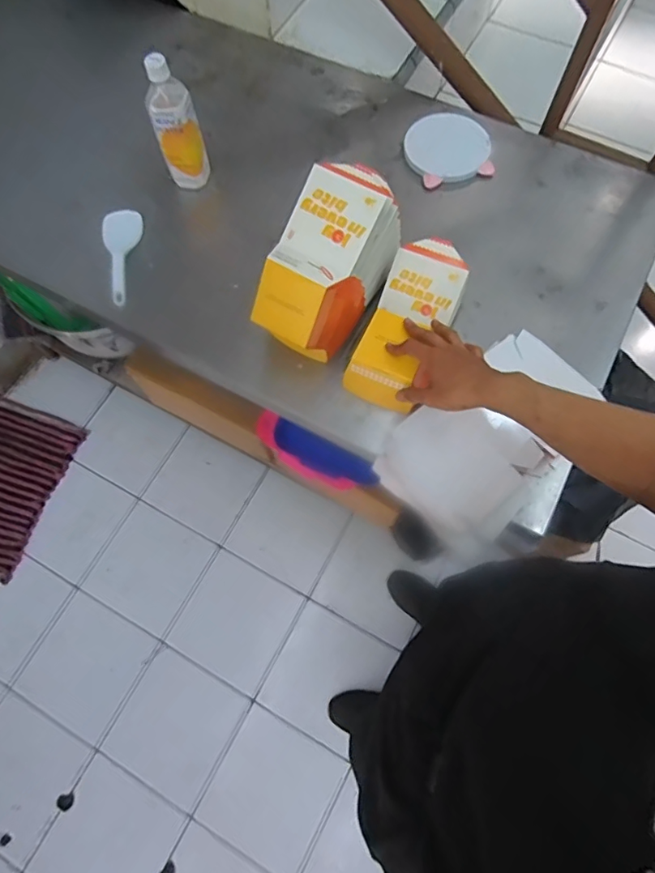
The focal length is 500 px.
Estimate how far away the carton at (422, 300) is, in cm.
69.8
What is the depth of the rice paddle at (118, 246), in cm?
83.2
